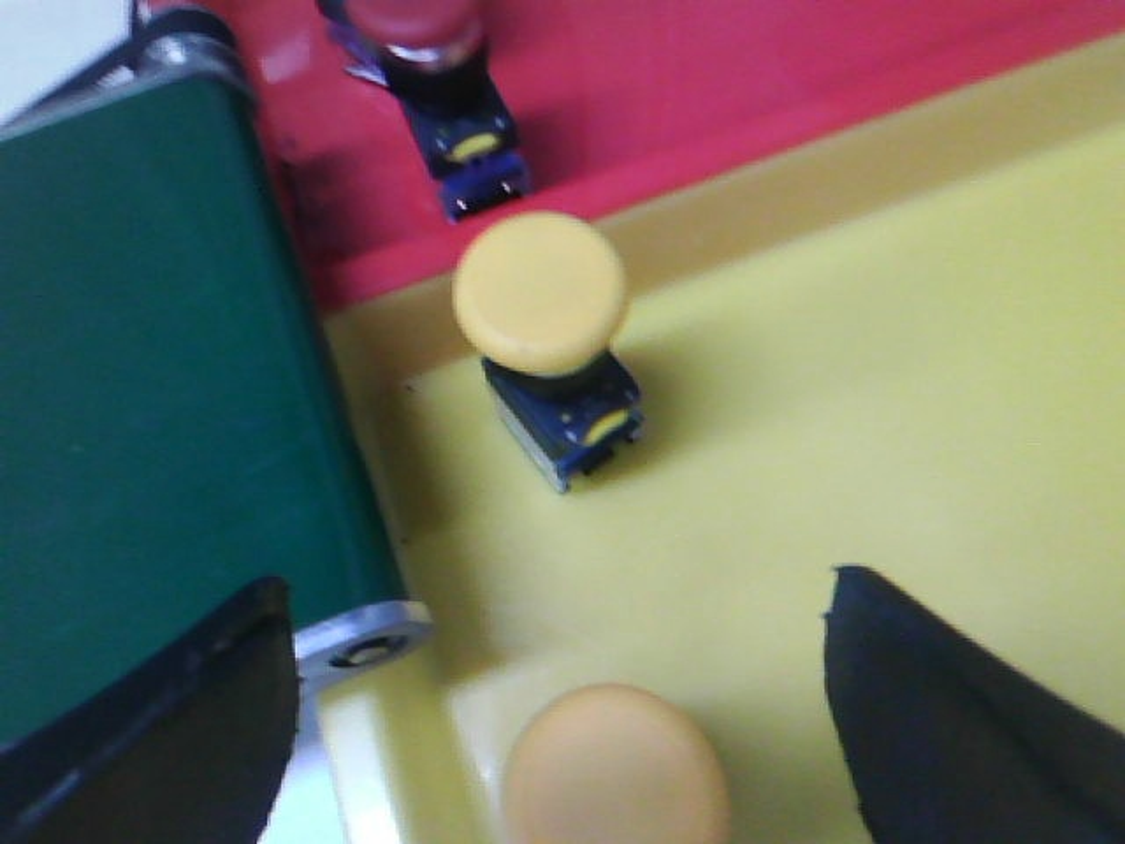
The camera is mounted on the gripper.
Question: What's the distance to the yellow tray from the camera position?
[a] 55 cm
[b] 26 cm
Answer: b

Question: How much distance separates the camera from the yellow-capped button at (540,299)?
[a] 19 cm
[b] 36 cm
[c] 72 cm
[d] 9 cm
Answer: a

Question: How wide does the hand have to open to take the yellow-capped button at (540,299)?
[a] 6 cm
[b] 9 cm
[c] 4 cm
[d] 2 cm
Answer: c

